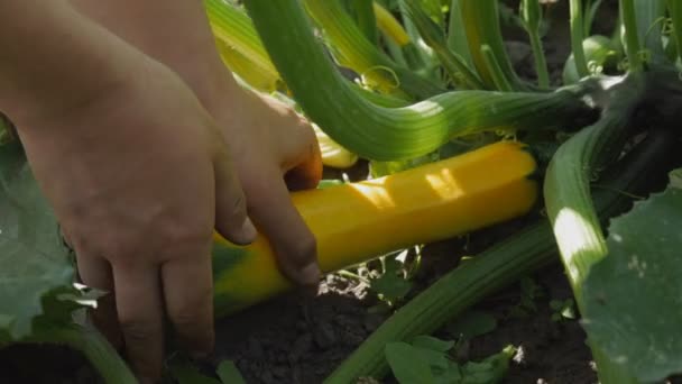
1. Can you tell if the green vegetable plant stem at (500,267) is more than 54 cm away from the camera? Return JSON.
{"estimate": true}
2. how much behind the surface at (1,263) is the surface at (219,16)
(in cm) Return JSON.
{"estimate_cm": 19.2}
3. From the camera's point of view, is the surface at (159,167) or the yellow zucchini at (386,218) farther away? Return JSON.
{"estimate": "yellow zucchini at (386,218)"}
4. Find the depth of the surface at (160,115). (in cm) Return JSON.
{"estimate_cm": 86.7}
